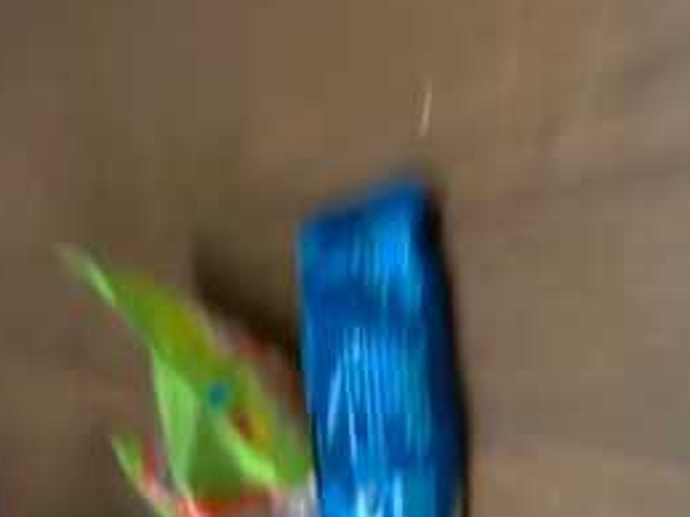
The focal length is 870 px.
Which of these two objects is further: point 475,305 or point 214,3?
point 214,3

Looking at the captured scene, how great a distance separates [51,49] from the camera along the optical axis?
462 mm

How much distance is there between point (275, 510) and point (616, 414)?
13.6cm

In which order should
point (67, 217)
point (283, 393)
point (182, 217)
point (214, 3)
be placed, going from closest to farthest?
1. point (283, 393)
2. point (214, 3)
3. point (182, 217)
4. point (67, 217)

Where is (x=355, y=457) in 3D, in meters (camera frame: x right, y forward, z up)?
(0.004, 0.286, -0.066)

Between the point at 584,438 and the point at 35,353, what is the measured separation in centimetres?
36.0

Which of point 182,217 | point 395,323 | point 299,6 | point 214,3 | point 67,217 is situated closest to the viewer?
point 395,323

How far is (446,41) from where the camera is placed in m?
0.285

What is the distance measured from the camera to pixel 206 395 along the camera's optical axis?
29.6 cm

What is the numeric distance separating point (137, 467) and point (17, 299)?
180 millimetres

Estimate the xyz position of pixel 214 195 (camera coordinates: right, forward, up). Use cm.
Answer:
(-5.5, 38.3, 2.7)

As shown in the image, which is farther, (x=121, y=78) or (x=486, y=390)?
(x=121, y=78)

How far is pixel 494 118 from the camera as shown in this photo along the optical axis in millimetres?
275

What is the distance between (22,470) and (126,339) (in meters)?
0.170

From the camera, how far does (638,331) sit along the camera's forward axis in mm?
248

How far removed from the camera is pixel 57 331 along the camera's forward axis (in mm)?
500

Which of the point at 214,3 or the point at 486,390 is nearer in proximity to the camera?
the point at 486,390

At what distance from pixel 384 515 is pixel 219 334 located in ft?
0.299

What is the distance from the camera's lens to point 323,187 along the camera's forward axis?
335 millimetres

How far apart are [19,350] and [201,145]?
0.737 ft

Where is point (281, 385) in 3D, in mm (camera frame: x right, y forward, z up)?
(-22, 312, -45)

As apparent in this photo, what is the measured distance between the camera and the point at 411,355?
11.12 inches

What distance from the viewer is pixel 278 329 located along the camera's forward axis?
36.4 cm
